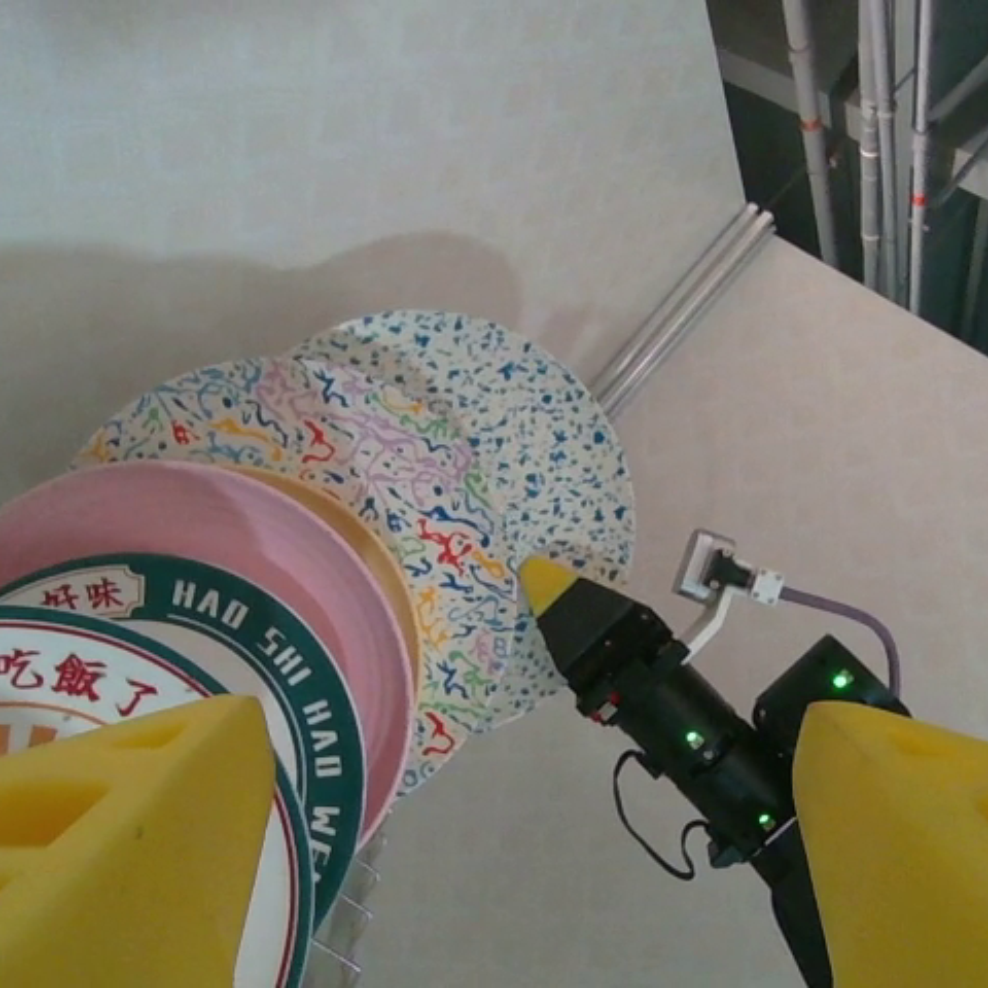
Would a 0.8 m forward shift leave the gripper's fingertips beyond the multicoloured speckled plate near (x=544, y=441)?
Yes
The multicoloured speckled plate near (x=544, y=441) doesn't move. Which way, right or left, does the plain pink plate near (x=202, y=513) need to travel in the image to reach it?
Right
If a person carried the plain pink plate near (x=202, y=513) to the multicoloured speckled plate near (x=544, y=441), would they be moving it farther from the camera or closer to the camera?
Farther
